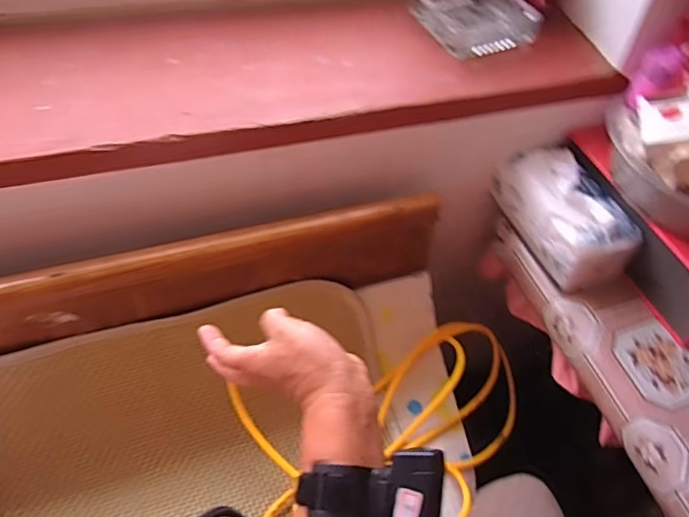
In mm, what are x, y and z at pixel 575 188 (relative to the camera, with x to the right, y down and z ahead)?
(261, -79, 598)

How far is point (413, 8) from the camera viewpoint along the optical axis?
665 millimetres

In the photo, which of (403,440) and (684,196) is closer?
(684,196)

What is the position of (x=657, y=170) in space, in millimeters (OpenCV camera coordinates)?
(315, -88, 525)

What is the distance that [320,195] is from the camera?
715mm

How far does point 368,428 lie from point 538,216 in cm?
34.6

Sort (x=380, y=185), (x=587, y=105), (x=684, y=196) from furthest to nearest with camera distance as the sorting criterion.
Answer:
(x=380, y=185) > (x=587, y=105) > (x=684, y=196)

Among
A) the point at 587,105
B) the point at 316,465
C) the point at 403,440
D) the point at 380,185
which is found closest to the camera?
the point at 316,465

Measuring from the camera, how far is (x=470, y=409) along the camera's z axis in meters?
0.695

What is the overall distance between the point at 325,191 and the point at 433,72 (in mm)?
200

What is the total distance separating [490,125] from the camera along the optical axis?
2.154 feet

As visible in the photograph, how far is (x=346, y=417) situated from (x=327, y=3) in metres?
0.525

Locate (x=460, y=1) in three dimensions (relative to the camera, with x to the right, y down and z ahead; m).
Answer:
(0.145, -0.316, 0.673)

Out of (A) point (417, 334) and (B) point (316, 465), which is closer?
(B) point (316, 465)

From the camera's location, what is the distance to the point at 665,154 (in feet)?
1.674

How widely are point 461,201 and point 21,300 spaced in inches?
19.69

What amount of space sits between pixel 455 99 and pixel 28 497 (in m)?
0.637

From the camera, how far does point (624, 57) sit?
1.958 feet

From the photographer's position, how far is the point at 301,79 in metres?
0.596

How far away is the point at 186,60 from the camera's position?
0.599 m

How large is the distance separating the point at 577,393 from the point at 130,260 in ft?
1.665

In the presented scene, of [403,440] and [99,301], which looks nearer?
[99,301]

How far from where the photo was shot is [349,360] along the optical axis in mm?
409
